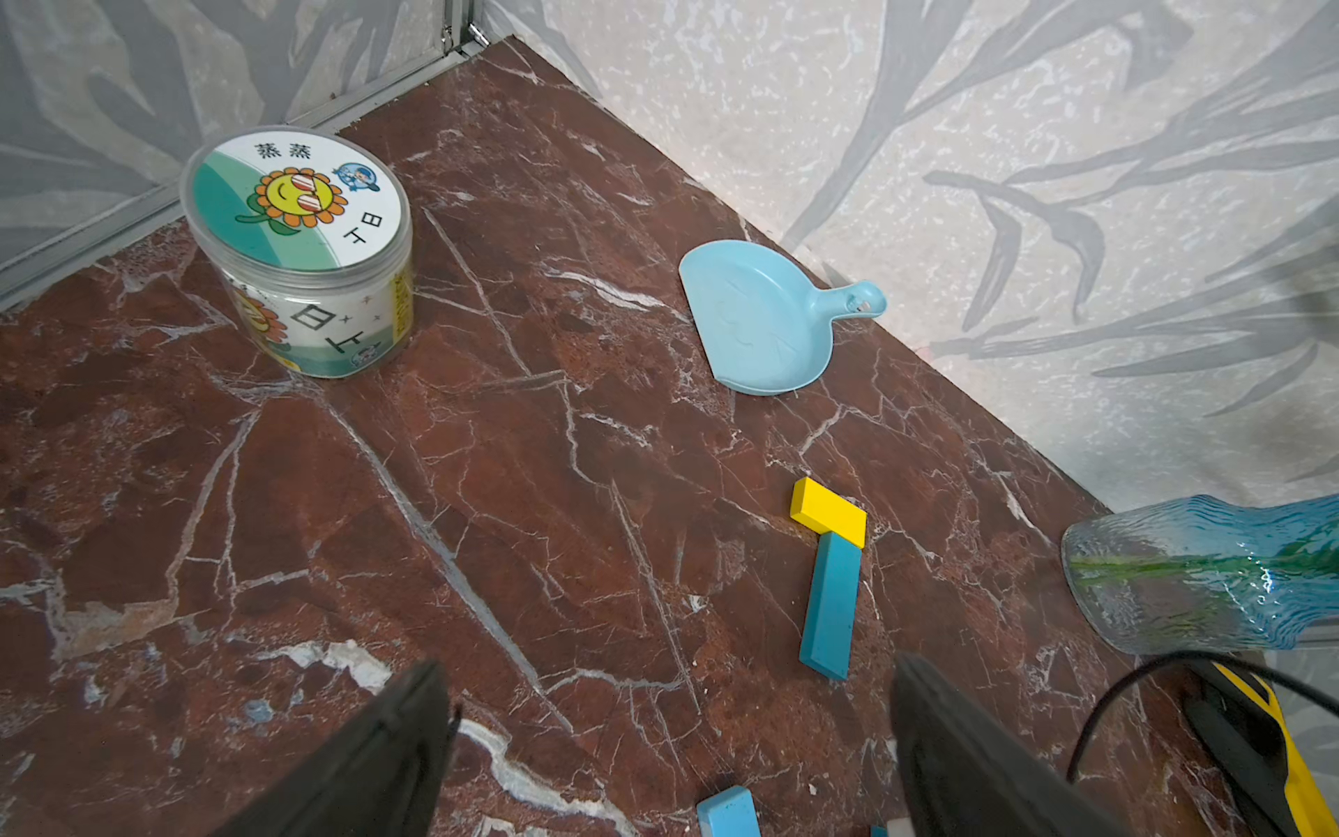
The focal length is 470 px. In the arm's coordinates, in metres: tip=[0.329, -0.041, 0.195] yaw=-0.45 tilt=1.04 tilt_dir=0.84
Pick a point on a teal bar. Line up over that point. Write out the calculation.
Teal bar: at (832, 605)
Where the gripper would land: (512, 690)
Offset right in the image ≈ 0.208 m
Offset up in the image ≈ 0.048 m
Image right, in the arm's axes = (cos(yaw), sin(yaw)) = (cos(-0.45), sin(-0.45)) = (0.900, -0.435)
Image up, in the arm's axes = (-sin(yaw), cos(yaw)) = (0.435, 0.900)
Move = offset right * image right + offset up * image up = 0.208 * (0.900, -0.435) + 0.048 * (0.435, 0.900) = (0.208, -0.047) m
New position = tip + move = (0.329, -0.041) + (0.208, -0.047) = (0.537, -0.088) m
Length of the move = sqrt(0.208^2 + (-0.047)^2) = 0.213 m
Lined up to begin with (within 0.02 m)? 0.213 >= 0.02, so no
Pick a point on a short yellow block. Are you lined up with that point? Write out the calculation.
Short yellow block: at (828, 511)
Where the gripper would land: (512, 690)
Offset right in the image ≈ 0.217 m
Offset up in the image ≈ 0.112 m
Image right, in the arm's axes = (cos(yaw), sin(yaw)) = (cos(-0.45), sin(-0.45)) = (0.900, -0.435)
Image up, in the arm's axes = (-sin(yaw), cos(yaw)) = (0.435, 0.900)
Move = offset right * image right + offset up * image up = 0.217 * (0.900, -0.435) + 0.112 * (0.435, 0.900) = (0.244, 0.006) m
New position = tip + move = (0.329, -0.041) + (0.244, 0.006) = (0.573, -0.035) m
Length of the move = sqrt(0.244^2 + 0.006^2) = 0.244 m
Lined up (within 0.02 m)? 0.244 >= 0.02, so no
